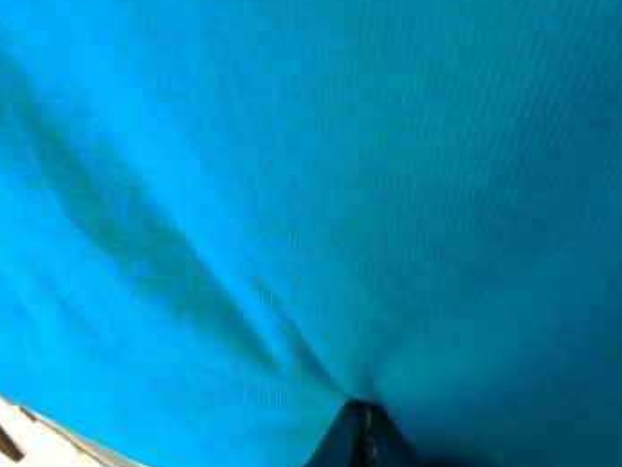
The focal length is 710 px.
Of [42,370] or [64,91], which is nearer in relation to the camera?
[64,91]

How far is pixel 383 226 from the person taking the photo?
10.2cm

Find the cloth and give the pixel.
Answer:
(413, 105)

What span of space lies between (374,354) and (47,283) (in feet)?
0.295

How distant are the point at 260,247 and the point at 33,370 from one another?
12.1cm

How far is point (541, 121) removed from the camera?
0.078m

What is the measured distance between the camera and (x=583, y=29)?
70 mm

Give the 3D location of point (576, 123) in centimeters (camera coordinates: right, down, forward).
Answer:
(2.9, -1.2, 7.6)

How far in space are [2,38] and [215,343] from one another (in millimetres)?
68

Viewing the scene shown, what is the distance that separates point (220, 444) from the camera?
174 mm

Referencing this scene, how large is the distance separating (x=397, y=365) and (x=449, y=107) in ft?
0.163

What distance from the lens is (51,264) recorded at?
0.165 metres

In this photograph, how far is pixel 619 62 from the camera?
2.74 inches

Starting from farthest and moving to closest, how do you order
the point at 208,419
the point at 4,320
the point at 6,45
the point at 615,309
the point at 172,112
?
the point at 4,320, the point at 208,419, the point at 6,45, the point at 172,112, the point at 615,309

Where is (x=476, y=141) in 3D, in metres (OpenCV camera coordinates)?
(0.020, -0.011, 0.085)

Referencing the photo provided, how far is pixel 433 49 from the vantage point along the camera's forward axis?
0.082 m

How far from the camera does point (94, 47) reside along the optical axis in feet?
0.392

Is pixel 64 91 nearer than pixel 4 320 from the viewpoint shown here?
Yes
